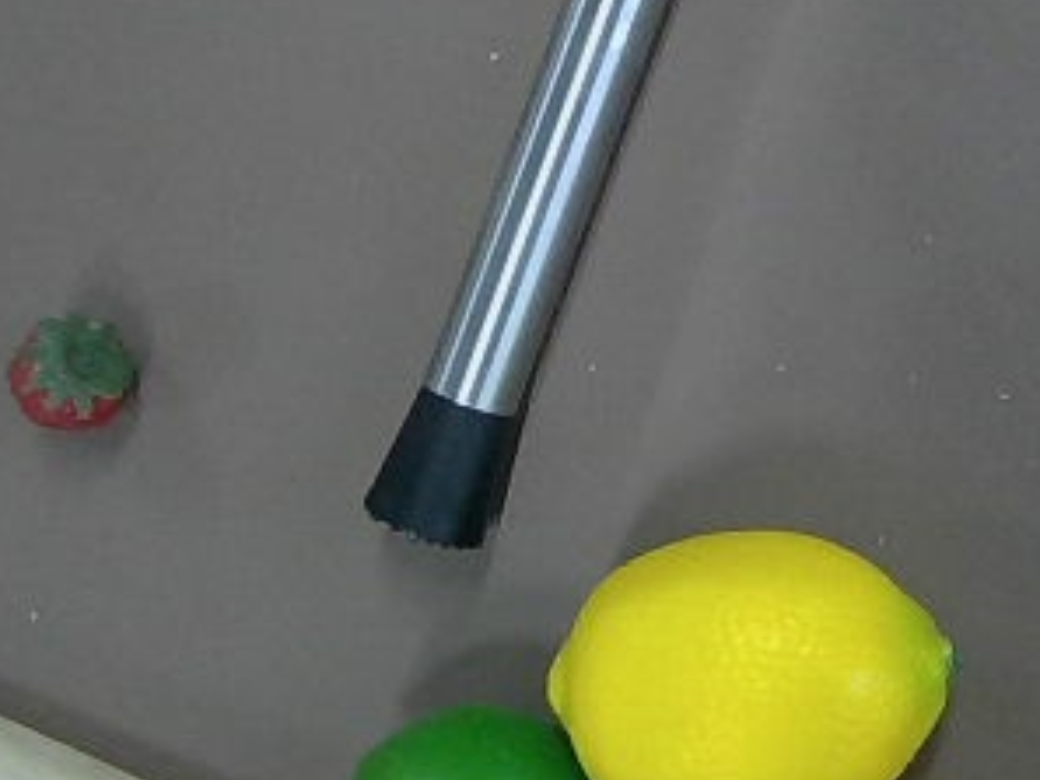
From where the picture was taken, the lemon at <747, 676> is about 344 mm away.
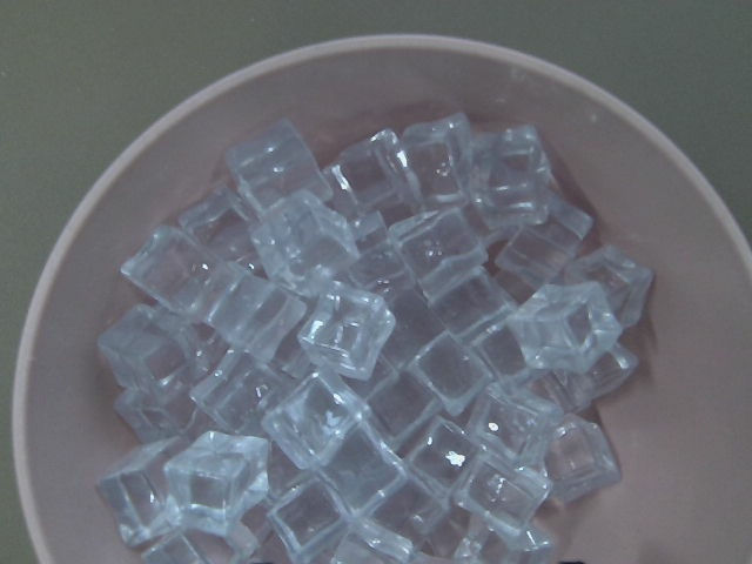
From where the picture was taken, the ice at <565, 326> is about 164 mm away.
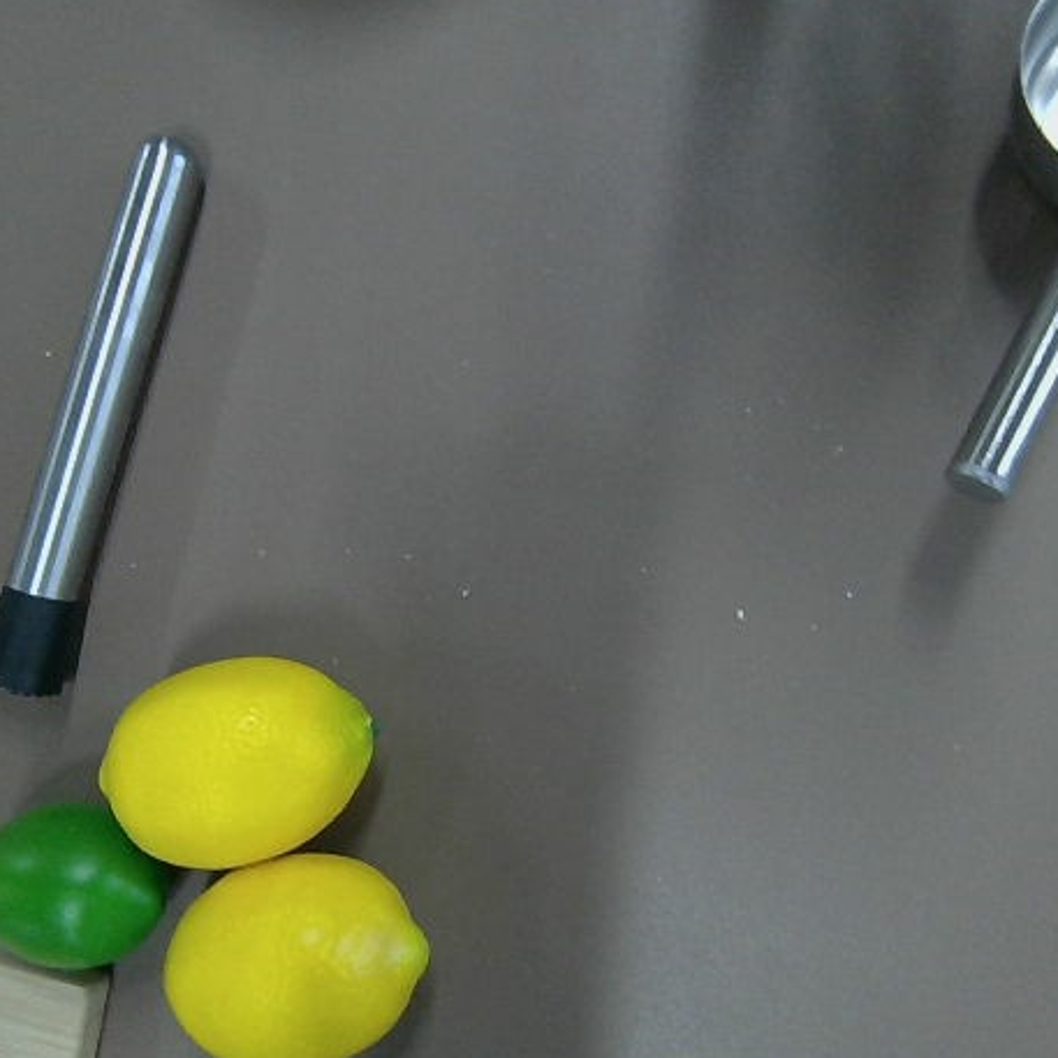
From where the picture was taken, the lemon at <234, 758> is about 333 mm away.
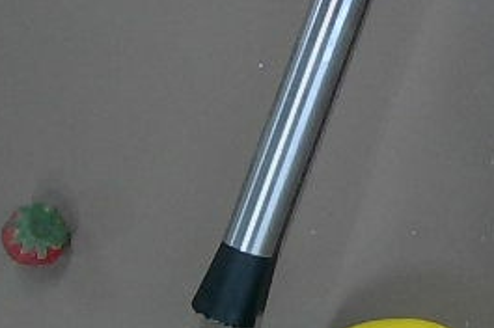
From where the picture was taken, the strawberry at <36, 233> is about 438 mm away.
